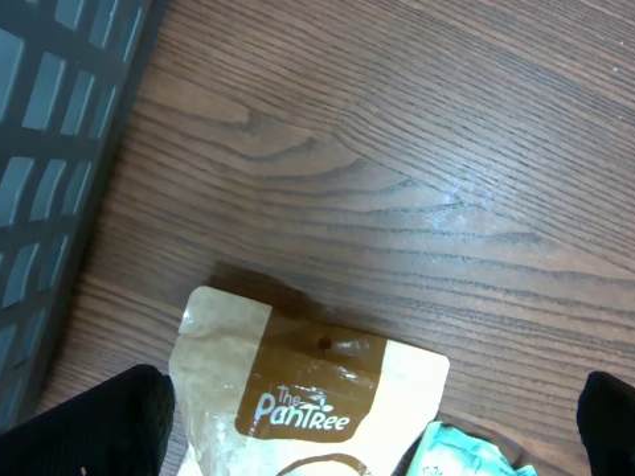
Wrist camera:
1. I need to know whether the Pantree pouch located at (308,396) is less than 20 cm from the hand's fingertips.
yep
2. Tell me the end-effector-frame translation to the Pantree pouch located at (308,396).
left 3.2 cm, down 10.3 cm and forward 9.7 cm
